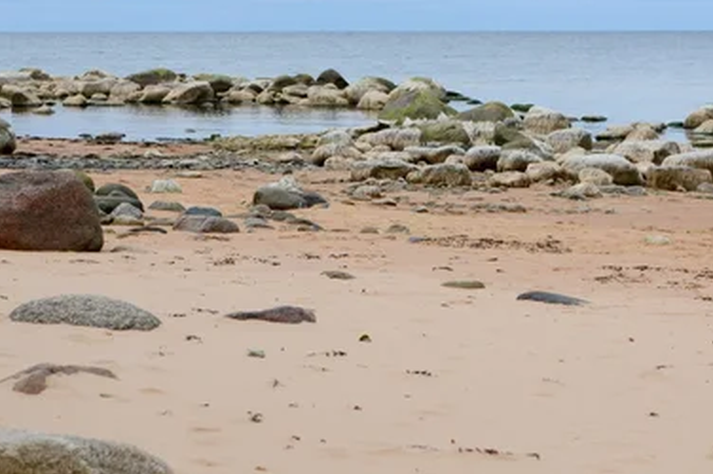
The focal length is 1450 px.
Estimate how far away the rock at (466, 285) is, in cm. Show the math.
Endpoints: (441, 284), (485, 284)
Actual span: about 30.7 cm
Span in the image = 485 - 441 = 44 px
Distance = focal length * actual span / span in the image = 1450 * 30.7 / 44 = 1011.7 cm
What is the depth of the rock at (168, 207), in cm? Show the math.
Endpoints: (148, 205), (185, 208)
Actual span: about 39.0 cm
Span in the image = sqrt((185 - 148)^2 + (208 - 205)^2) = 37 px
Distance = focal length * actual span / span in the image = 1450 * 39.0 / 37 = 1528.4 cm
